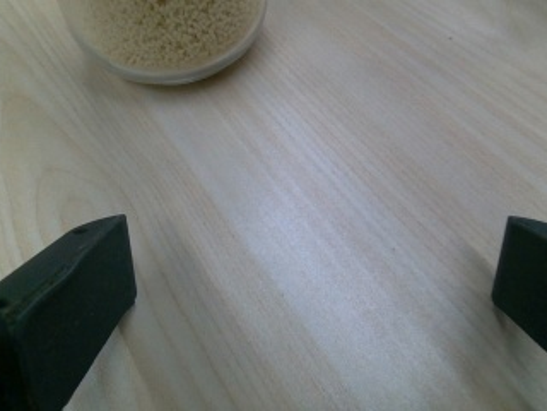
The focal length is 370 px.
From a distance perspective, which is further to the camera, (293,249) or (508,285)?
(293,249)

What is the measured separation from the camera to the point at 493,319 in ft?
0.400

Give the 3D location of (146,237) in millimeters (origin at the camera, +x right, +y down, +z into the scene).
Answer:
(-47, 12, 138)

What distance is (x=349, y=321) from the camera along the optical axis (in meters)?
0.122

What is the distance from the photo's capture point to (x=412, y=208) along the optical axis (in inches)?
5.52

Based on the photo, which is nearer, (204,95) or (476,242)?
(476,242)

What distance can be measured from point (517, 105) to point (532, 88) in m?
0.014

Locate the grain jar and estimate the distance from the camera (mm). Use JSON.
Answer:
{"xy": [166, 35], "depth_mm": 150}

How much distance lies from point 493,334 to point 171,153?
0.135 m

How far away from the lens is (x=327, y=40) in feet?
0.594

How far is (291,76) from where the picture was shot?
171 millimetres

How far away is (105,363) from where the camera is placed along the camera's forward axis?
0.113 metres

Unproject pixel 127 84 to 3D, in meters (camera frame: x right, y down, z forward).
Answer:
(-0.067, -0.055, 0.171)

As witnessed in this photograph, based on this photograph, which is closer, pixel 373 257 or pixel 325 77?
pixel 373 257

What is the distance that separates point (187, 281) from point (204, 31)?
101 millimetres

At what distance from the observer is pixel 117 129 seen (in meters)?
0.160

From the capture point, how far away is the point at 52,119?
163 millimetres

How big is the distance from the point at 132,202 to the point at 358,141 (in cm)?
9.4
